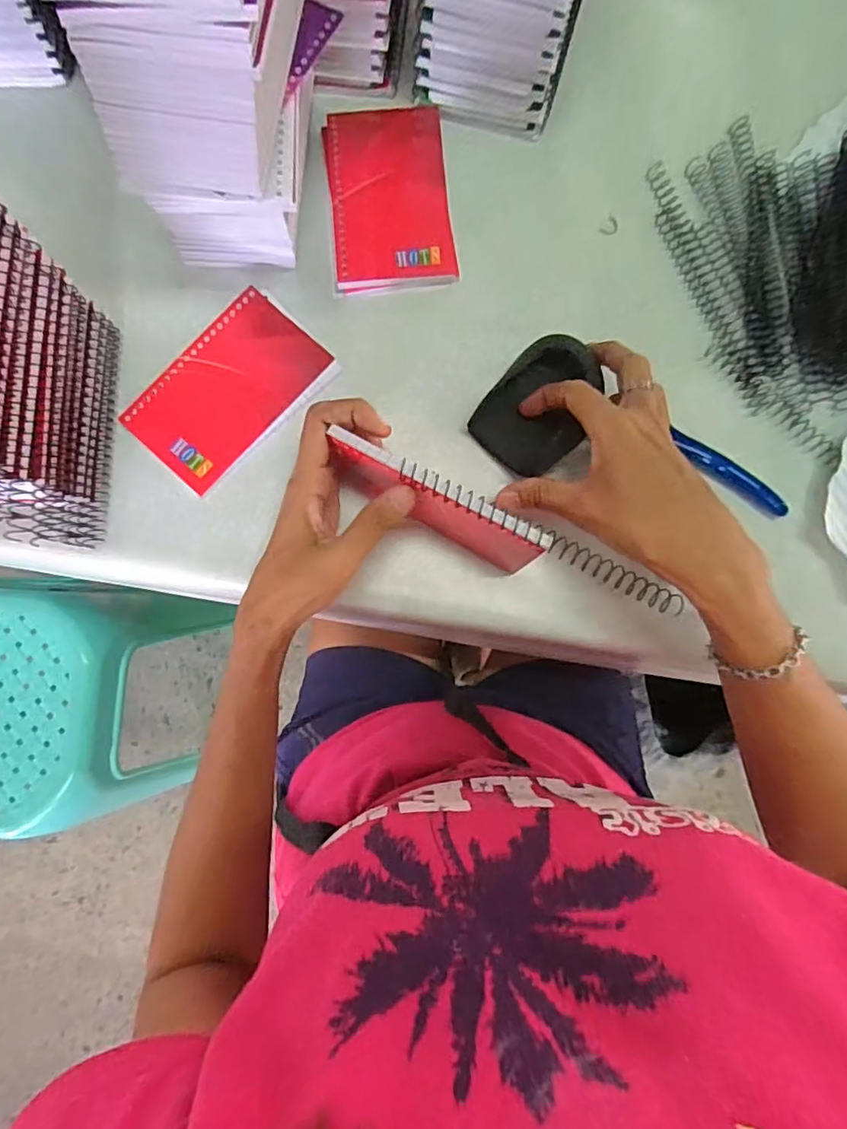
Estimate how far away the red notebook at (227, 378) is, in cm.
39.5
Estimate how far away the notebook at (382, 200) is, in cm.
40.1
